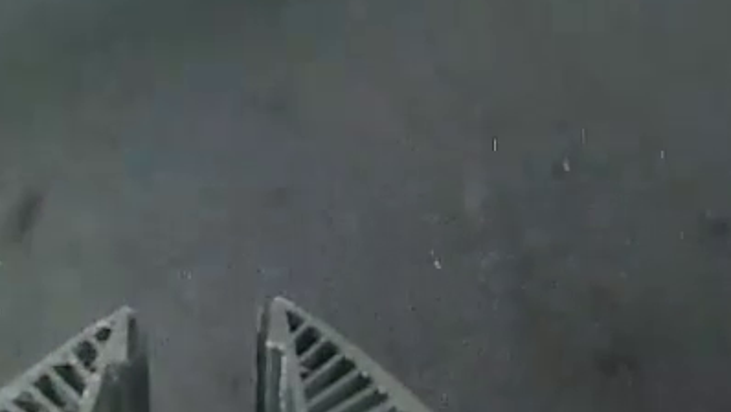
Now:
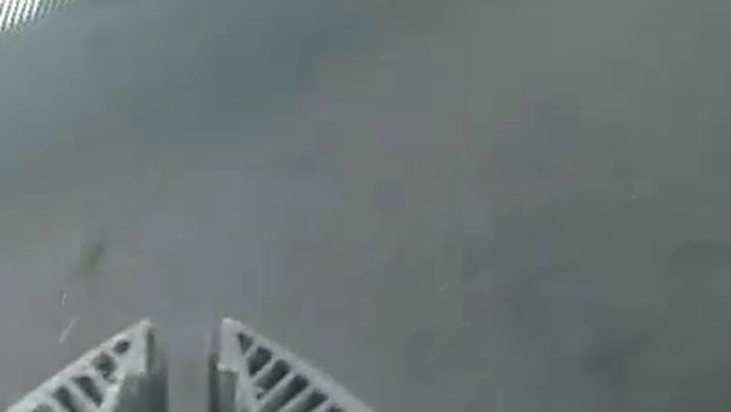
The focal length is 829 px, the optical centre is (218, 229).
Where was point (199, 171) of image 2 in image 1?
[155, 106]
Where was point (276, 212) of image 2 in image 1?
[245, 158]
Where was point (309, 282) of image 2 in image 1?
[284, 245]
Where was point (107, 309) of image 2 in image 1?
[46, 271]
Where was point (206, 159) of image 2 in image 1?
[163, 91]
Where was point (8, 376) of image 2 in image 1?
out of view
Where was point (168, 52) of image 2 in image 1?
out of view
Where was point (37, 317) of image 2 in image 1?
out of view
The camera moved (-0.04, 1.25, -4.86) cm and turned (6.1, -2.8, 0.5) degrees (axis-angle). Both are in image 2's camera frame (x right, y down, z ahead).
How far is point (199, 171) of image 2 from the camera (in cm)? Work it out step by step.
Same point in image 1: (155, 106)
Lens distortion: small
Corrected for the turn = (155, 106) rotated by (-6.1, 2.8, -0.5) degrees = (195, 196)
Shift in y = 196 - 171 = 25 px
Pixels from centre = 196 - 229 = -33 px
Depth = (focal length × move down - pixels from centre × move ahead) / shift = (829 × 1.25 - (-33) × (-4.86)) / 25 = (1036.25 - 160.38) / 25 = 875.87 / 25 = 35.0 cm
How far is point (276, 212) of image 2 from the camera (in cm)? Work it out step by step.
Same point in image 1: (245, 158)
Lens distortion: small
Corrected for the turn = (245, 158) rotated by (-6.1, 2.8, -0.5) degrees = (285, 246)
Shift in y = 246 - 212 = 34 px
Pixels from centre = 246 - 229 = 17 px
Depth = (focal length × move down - pixels from centre × move ahead) / shift = (829 × 1.25 - 17 × (-4.86)) / 34 = (1036.25 - (-82.62)) / 34 = 1118.87 / 34 = 32.9 cm
